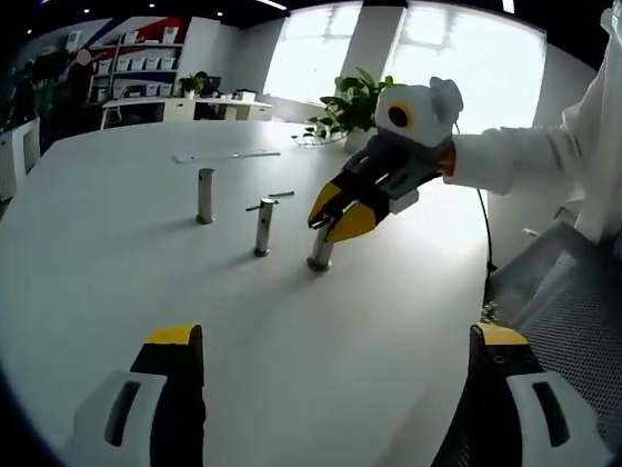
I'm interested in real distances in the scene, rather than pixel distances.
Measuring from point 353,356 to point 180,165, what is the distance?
463mm

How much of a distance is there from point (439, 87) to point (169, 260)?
316mm

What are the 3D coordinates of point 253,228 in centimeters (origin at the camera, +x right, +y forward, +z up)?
(-7.3, 29.3, 0.6)

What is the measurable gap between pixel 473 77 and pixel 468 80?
0.08m

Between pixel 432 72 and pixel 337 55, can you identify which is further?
pixel 337 55

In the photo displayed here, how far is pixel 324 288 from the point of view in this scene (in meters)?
0.23

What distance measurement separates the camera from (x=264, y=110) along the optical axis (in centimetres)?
302.1

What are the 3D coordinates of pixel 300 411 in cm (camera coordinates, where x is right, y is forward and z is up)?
(-1.0, 12.2, -11.7)

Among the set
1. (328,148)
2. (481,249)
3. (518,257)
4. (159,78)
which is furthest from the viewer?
(159,78)

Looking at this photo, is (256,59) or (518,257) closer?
(518,257)

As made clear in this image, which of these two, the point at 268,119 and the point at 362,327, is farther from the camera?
the point at 268,119

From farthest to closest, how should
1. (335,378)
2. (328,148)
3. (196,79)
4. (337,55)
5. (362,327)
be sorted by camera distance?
(337,55) → (196,79) → (328,148) → (362,327) → (335,378)

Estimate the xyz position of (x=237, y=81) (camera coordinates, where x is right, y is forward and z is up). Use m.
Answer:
(-1.689, 4.182, 3.264)

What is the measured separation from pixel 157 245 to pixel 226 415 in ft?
0.62

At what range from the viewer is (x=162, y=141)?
538mm

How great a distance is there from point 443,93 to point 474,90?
8.164 feet

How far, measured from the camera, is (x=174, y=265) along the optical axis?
0.673 feet

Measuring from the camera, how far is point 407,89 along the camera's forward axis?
178mm

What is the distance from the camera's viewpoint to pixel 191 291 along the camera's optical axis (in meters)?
0.19

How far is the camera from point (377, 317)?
21.0cm

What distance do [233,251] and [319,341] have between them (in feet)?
0.43

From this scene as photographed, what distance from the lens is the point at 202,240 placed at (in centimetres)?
24.8

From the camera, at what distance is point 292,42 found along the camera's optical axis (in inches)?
120.82
